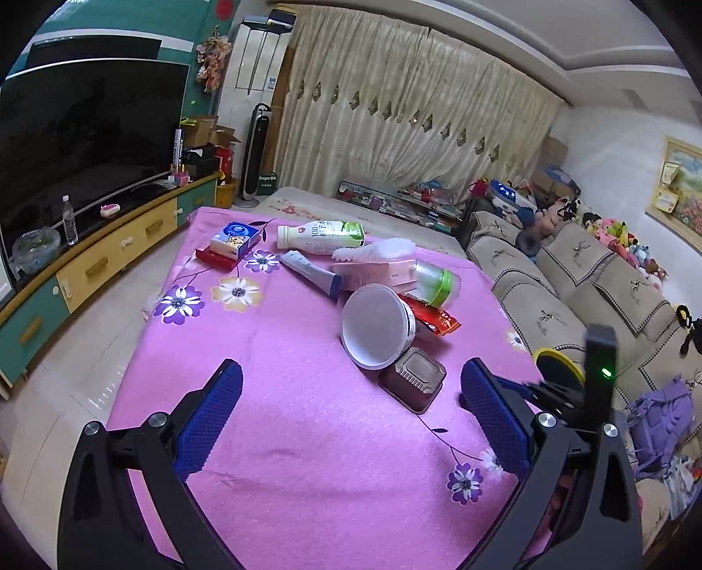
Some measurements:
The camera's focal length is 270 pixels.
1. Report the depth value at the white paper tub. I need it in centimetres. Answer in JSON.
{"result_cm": 30.3}
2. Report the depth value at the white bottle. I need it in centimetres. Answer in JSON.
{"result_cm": 45.0}
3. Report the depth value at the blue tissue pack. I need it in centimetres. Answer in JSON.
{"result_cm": 39.9}
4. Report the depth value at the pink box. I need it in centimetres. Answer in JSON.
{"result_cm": 33.2}
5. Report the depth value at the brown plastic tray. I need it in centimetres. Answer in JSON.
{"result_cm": 28.1}
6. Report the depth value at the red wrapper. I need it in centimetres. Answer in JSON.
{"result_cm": 35.6}
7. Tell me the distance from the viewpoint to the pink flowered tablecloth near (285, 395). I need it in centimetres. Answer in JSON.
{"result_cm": 25.5}
